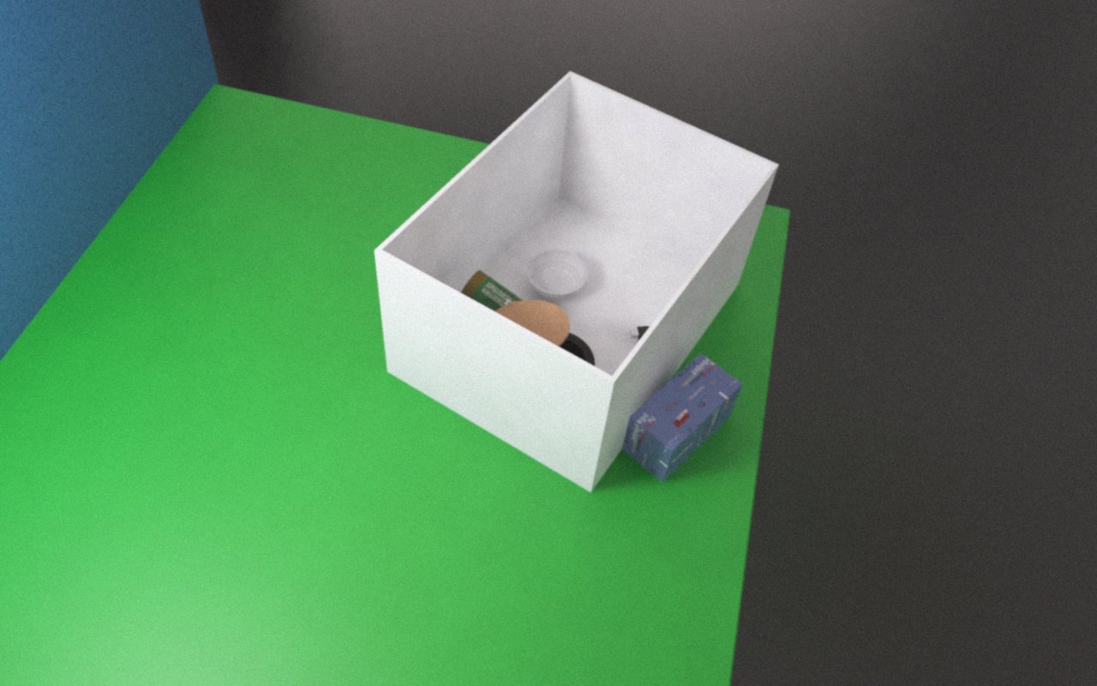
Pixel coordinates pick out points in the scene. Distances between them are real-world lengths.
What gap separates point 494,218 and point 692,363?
1.059ft

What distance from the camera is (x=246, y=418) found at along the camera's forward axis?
1142 mm

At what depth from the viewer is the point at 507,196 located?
125.2 centimetres

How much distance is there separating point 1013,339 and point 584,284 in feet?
4.425

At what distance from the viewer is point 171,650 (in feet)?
3.173

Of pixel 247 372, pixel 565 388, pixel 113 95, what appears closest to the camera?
pixel 565 388

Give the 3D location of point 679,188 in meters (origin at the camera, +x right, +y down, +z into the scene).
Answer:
(0.174, -0.206, 1.268)

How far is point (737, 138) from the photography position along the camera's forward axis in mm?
2569

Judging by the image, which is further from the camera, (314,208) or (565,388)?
(314,208)

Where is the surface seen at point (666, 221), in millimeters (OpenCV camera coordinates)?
(163, -168, 1322)

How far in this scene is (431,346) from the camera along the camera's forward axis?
1.095m

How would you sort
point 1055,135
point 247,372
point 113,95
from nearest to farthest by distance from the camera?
point 247,372 < point 113,95 < point 1055,135

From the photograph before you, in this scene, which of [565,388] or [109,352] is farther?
[109,352]

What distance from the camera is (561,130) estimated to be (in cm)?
130.4

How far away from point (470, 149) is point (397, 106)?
3.835ft

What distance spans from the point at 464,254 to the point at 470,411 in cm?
21.0

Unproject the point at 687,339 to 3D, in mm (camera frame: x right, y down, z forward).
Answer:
(174, -4, 1192)

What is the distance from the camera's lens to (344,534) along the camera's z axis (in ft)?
3.473

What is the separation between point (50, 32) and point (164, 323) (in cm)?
36.7

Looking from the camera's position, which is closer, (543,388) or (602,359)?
(543,388)

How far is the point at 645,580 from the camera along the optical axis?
1049 mm

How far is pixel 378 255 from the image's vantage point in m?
1.029

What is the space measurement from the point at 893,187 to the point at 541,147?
5.018 feet
